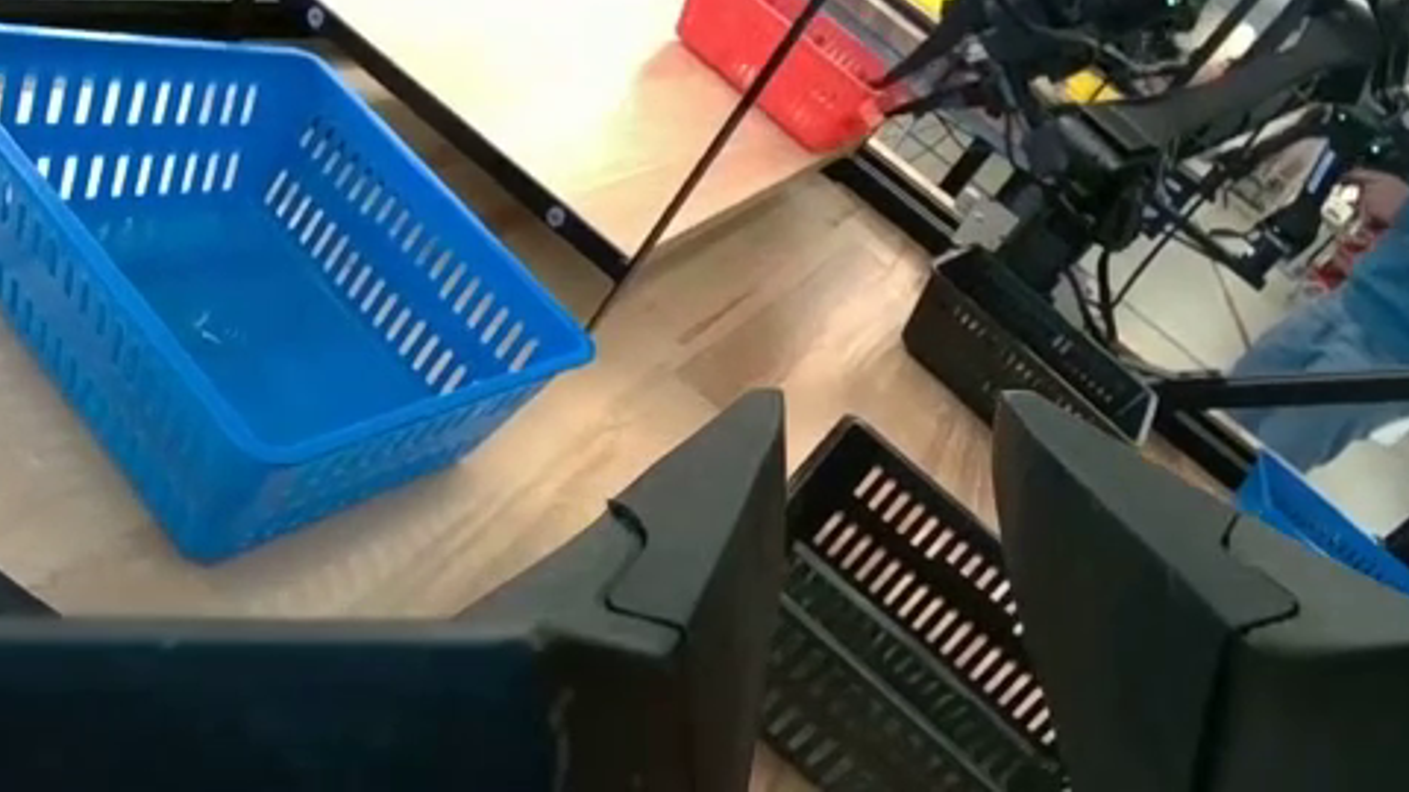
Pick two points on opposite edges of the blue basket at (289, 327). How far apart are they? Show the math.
Real span ≈ 11.9 cm
Edges: (36, 354), (364, 107)
Span in the image = √((364 - 36)² + (354 - 107)²) = 411 px
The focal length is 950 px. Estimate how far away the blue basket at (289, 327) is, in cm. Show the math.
Distance = focal length × real span / span in the image = 950 × 11.9 / 411 = 27.5 cm
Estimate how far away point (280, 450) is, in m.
0.197
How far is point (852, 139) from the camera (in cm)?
68.7
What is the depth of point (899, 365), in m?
0.566
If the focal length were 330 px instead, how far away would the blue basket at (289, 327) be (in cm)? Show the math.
Distance = focal length × real span / span in the image = 330 × 11.9 / 411 = 9.6 cm
